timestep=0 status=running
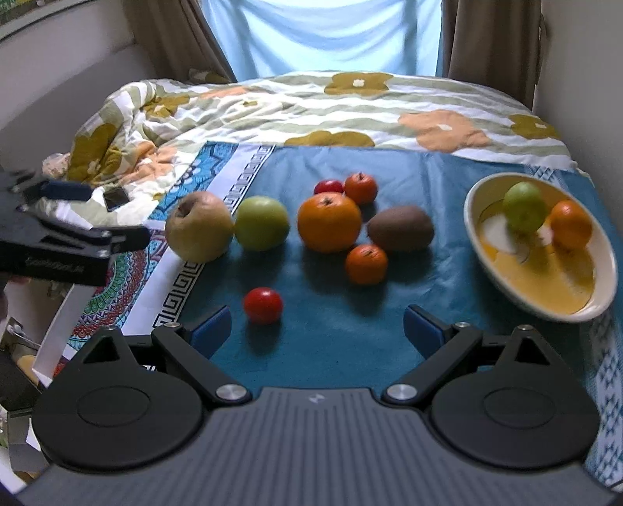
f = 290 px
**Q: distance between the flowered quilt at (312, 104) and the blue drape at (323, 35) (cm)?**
67.7 cm

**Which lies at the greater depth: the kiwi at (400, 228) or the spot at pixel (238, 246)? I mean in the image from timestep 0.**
the spot at pixel (238, 246)

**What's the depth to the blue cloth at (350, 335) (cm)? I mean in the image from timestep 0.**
22.5 cm

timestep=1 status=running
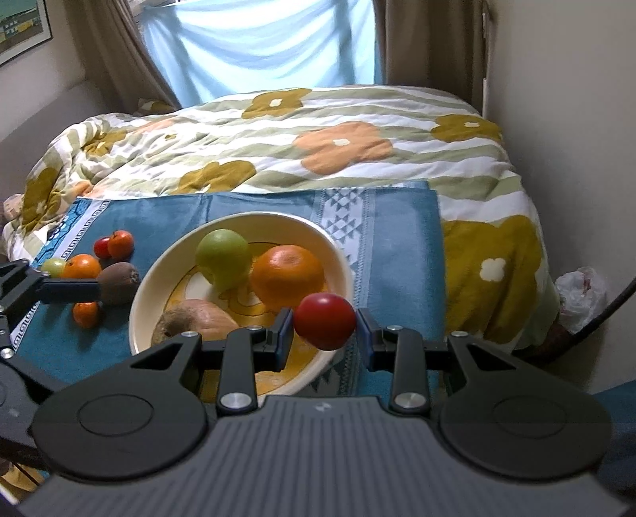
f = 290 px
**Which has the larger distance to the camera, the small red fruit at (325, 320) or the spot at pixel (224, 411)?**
the small red fruit at (325, 320)

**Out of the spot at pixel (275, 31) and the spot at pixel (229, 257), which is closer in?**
the spot at pixel (229, 257)

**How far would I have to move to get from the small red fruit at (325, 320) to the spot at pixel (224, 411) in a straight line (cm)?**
7.8 cm

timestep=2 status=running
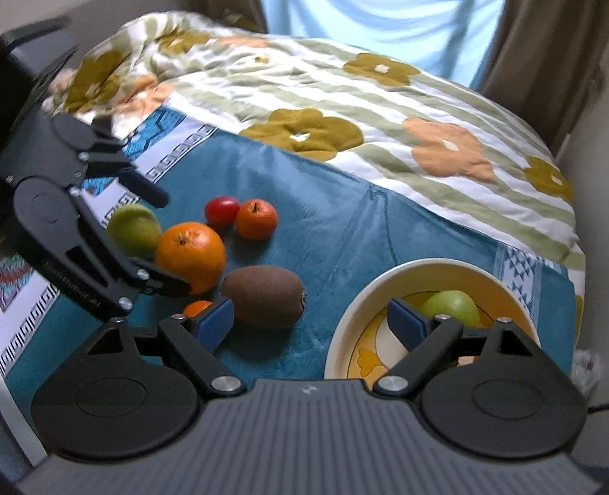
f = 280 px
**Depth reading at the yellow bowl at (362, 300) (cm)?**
20.2 cm

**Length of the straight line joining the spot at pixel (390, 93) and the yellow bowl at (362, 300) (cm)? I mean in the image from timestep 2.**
84.7 cm

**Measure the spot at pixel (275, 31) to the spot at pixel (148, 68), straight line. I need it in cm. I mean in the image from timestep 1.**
79.3 cm

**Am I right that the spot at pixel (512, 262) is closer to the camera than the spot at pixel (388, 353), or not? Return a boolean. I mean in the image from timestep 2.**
false

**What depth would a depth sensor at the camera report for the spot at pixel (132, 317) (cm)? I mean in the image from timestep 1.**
22.3 cm

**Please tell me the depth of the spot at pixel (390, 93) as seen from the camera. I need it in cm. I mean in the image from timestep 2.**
83.2 cm

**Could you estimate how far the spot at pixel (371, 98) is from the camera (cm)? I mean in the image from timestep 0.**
97.7 cm

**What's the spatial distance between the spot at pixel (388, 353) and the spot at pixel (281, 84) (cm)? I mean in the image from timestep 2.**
86.5 cm

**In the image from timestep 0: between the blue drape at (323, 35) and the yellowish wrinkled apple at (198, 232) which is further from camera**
the blue drape

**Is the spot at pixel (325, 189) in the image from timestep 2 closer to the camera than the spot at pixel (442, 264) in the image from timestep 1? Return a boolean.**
false

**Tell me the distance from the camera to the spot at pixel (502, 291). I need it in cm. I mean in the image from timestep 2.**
21.3 cm

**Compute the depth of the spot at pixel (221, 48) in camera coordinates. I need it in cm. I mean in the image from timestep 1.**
131.0 cm

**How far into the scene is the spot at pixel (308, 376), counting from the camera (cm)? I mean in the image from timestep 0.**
20.5 cm

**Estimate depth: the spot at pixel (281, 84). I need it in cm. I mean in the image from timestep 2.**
83.1 cm

